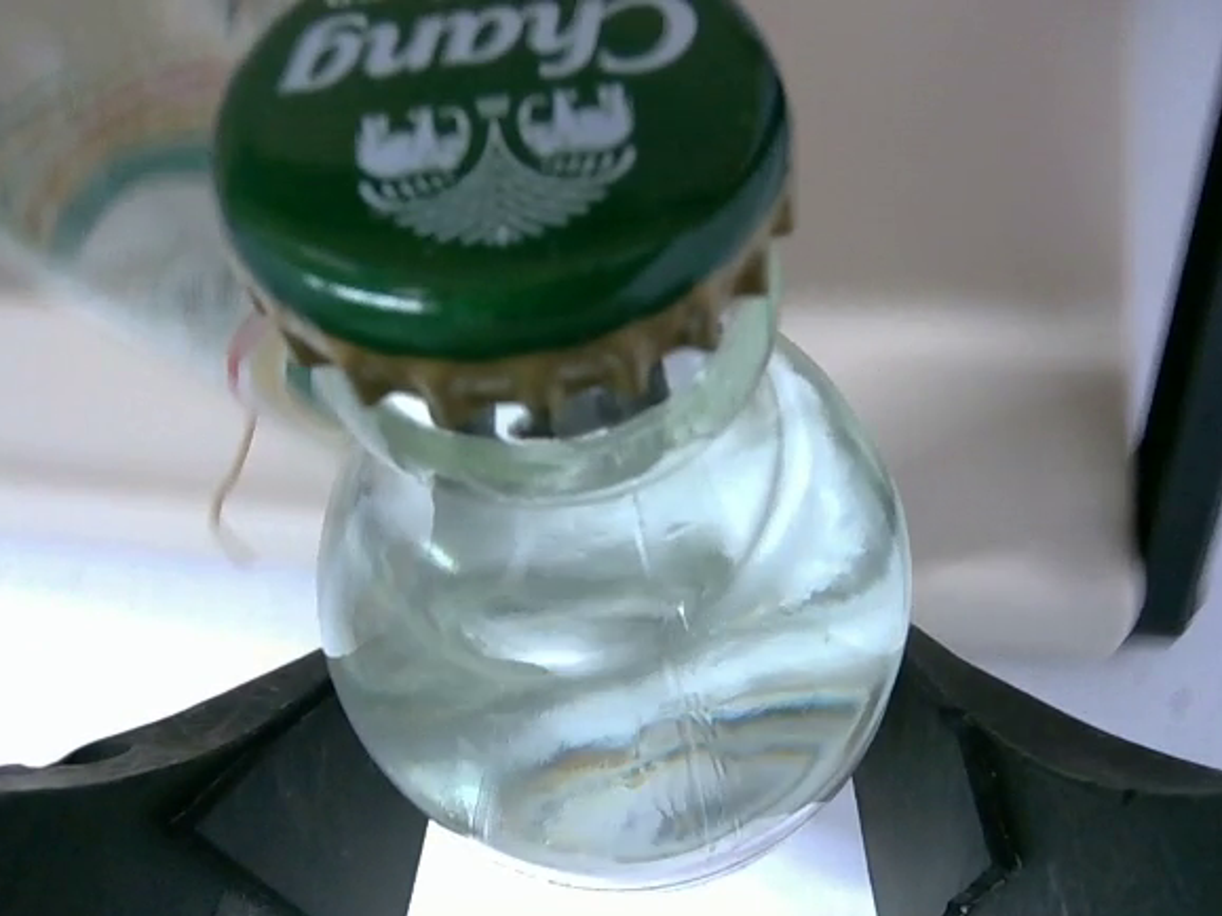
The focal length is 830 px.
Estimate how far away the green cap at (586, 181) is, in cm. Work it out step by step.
Actual span ≈ 4.1 cm
Endpoints: (216, 181), (786, 181)
Span in the image = 786 − 216 = 570 px
Depth = focal length × actual span / span in the image = 830 × 4.1 / 570 = 6.0 cm
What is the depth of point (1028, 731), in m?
0.08
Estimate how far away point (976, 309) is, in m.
0.20
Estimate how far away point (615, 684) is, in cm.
8.7
